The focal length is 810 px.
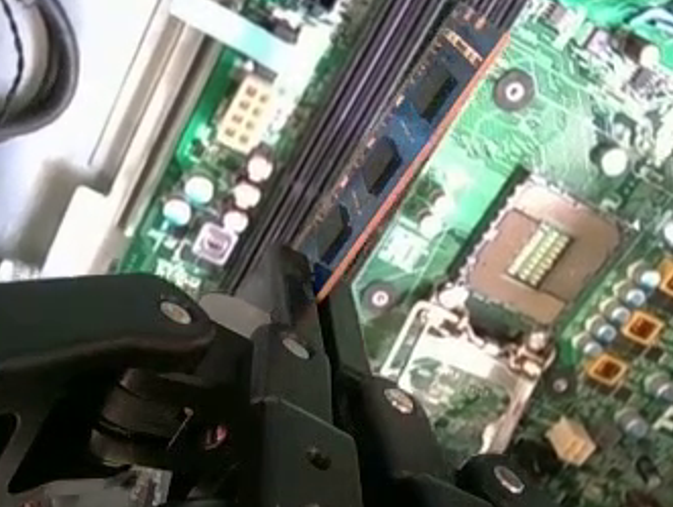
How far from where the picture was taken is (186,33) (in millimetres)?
236

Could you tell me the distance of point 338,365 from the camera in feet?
0.43

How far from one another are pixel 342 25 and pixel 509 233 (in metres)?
0.08

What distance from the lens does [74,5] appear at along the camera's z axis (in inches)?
9.19

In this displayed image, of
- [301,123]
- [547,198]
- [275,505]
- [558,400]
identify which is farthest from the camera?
[558,400]

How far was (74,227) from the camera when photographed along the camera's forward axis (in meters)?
0.25

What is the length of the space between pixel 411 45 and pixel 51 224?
0.13m

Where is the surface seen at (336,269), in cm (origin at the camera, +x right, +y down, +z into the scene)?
(0.0, 0.3, 15.2)

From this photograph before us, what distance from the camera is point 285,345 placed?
12.3 cm

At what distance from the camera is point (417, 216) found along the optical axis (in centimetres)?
25.6

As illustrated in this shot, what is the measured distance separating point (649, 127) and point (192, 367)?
19.1 centimetres

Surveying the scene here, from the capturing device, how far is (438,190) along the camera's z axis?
253 millimetres

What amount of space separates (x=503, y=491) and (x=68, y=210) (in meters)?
0.18

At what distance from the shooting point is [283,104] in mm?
231

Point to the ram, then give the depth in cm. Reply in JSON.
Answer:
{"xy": [419, 141], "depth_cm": 14.4}

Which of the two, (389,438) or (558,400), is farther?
(558,400)

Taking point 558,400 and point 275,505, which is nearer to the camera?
point 275,505

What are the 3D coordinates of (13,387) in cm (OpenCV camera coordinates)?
(-3.5, 1.4, 8.3)
